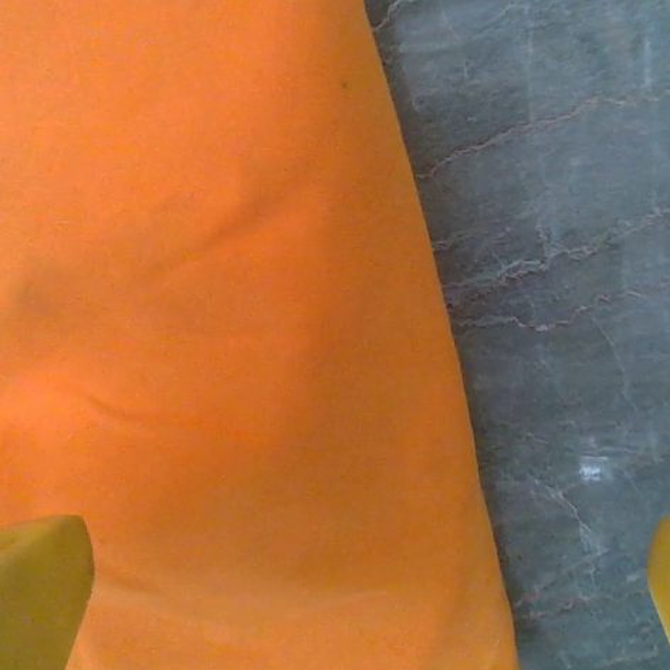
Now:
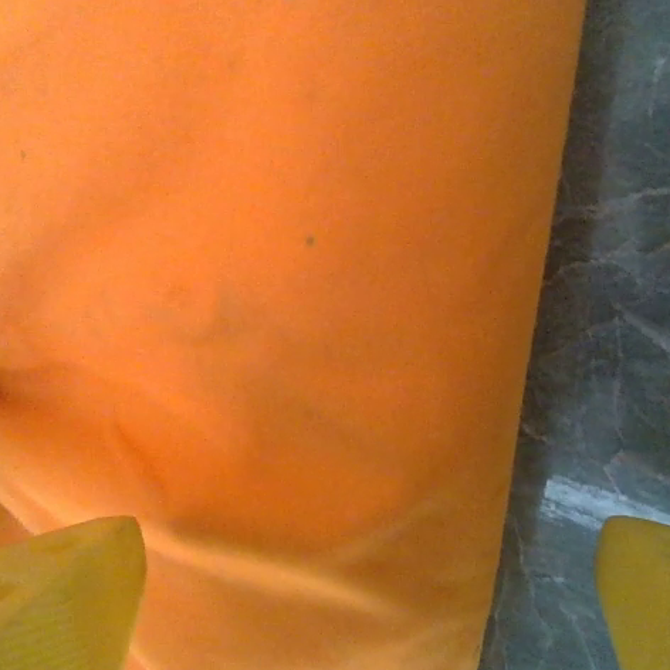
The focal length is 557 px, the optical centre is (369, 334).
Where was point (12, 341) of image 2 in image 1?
out of view
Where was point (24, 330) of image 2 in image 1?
out of view
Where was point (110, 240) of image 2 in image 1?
out of view
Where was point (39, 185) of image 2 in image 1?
out of view
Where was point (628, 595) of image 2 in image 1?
on the gripper
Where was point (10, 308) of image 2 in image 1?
out of view
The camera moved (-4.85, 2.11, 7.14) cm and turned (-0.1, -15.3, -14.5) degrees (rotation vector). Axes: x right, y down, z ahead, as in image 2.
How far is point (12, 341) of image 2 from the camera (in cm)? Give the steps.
Same point in image 1: out of view, so can't triangulate
Estimated depth: about 15.8 cm
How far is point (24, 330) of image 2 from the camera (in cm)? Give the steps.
Same point in image 1: out of view, so can't triangulate
Estimated depth: about 15.5 cm
